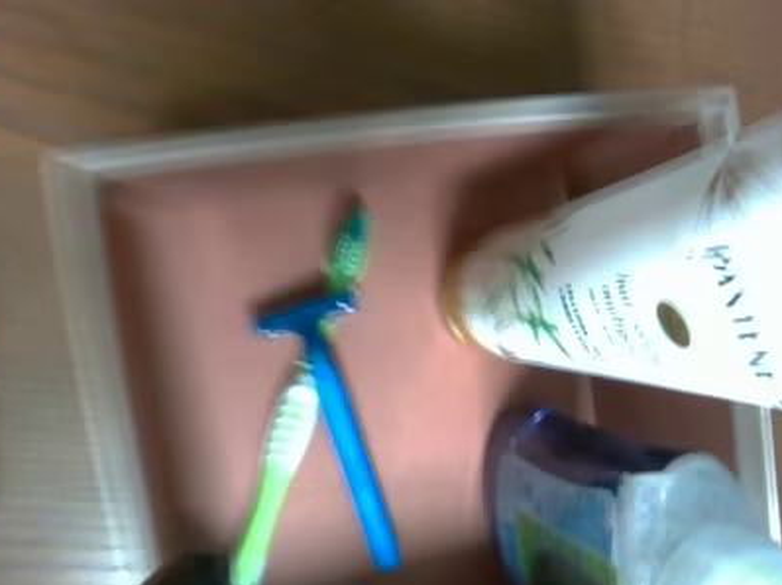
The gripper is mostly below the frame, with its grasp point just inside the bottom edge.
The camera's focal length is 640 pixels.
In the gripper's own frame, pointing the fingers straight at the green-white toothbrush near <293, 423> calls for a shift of 2.5 centimeters to the left and 6.5 centimeters down.
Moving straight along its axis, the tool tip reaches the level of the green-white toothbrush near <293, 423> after 14.7 centimeters.
